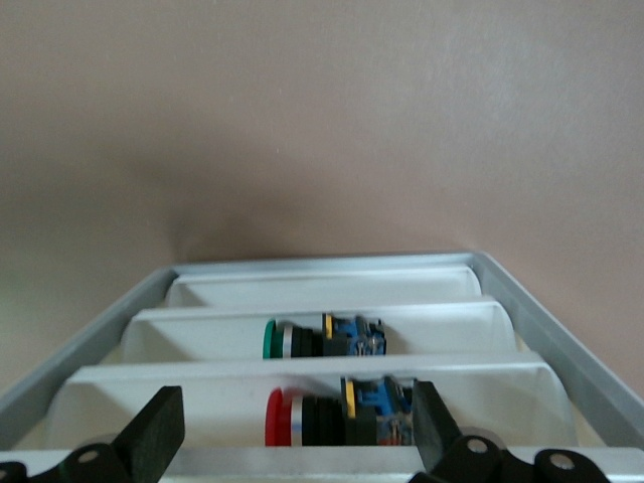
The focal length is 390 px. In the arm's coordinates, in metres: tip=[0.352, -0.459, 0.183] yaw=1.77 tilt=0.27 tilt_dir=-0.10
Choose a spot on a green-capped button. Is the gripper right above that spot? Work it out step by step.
Green-capped button: pixel (322, 339)
Where the gripper would land: (330, 243)
Offset right in the picture ≈ 0.002 m
Offset up in the picture ≈ -0.028 m
Picture right, in the arm's axes = (cos(yaw), sin(yaw)) = (cos(1.77), sin(1.77)) = (-0.198, 0.980)
Picture up, in the arm's axes = (-sin(yaw), cos(yaw)) = (-0.980, -0.198)
Move = offset right * picture right + offset up * picture up = 0.002 * (-0.198, 0.980) + (-0.028) * (-0.980, -0.198) = (0.027, 0.008) m
Goal = tip + move = (0.352, -0.459) + (0.027, 0.008) = (0.379, -0.451) m
Length of the move = sqrt(0.027^2 + 0.008^2) = 0.028 m
Lined up (within 0.02 m)? 0.028 >= 0.02, so no
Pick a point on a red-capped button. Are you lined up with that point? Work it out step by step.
Red-capped button: pixel (332, 415)
Where the gripper would land: (330, 243)
Offset right in the picture ≈ 0.012 m
Offset up in the picture ≈ -0.025 m
Picture right, in the arm's axes = (cos(yaw), sin(yaw)) = (cos(1.77), sin(1.77)) = (-0.198, 0.980)
Picture up, in the arm's axes = (-sin(yaw), cos(yaw)) = (-0.980, -0.198)
Move = offset right * picture right + offset up * picture up = 0.012 * (-0.198, 0.980) + (-0.025) * (-0.980, -0.198) = (0.022, 0.017) m
Goal = tip + move = (0.352, -0.459) + (0.022, 0.017) = (0.374, -0.442) m
Length of the move = sqrt(0.022^2 + 0.017^2) = 0.028 m
Lined up (within 0.02 m)? 0.028 >= 0.02, so no
